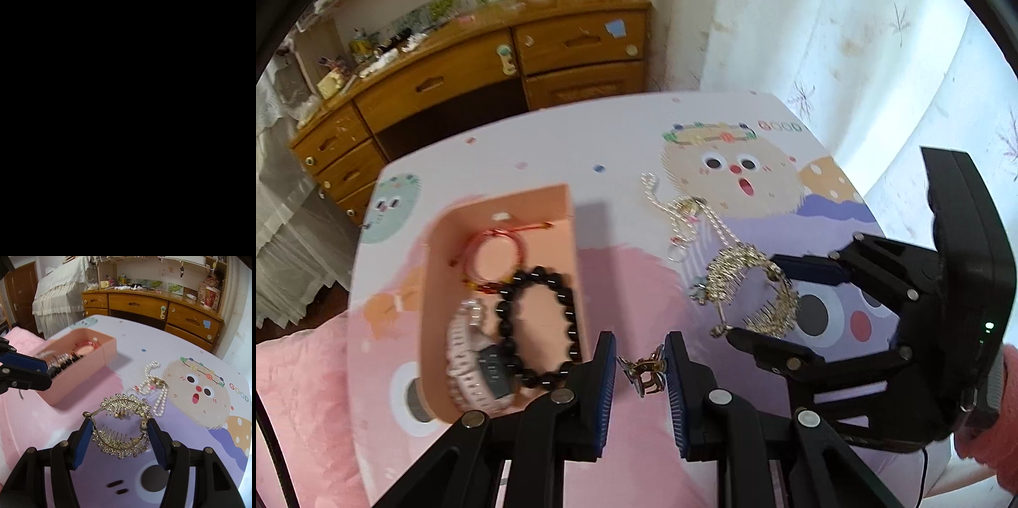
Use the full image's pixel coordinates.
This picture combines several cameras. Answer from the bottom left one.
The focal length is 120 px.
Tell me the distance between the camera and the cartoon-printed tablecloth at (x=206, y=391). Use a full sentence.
Seen from the camera, the cartoon-printed tablecloth at (x=206, y=391) lies at a depth of 0.201 m.
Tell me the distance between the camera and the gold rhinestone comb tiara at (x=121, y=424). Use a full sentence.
Seen from the camera, the gold rhinestone comb tiara at (x=121, y=424) lies at a depth of 0.164 m.
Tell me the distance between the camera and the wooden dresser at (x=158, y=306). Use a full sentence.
Seen from the camera, the wooden dresser at (x=158, y=306) lies at a depth of 0.629 m.
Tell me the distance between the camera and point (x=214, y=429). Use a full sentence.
Seen from the camera, point (x=214, y=429) lies at a depth of 0.151 m.
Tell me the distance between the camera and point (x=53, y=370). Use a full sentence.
Seen from the camera, point (x=53, y=370) lies at a depth of 0.223 m.
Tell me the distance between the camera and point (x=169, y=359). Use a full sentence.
Seen from the camera, point (x=169, y=359) lies at a depth of 0.259 m.
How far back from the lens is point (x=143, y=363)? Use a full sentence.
Point (x=143, y=363) lies at roughly 0.247 m from the camera.
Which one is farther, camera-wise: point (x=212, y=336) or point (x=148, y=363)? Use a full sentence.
Between point (x=212, y=336) and point (x=148, y=363), the object deeper in the scene is point (x=212, y=336).
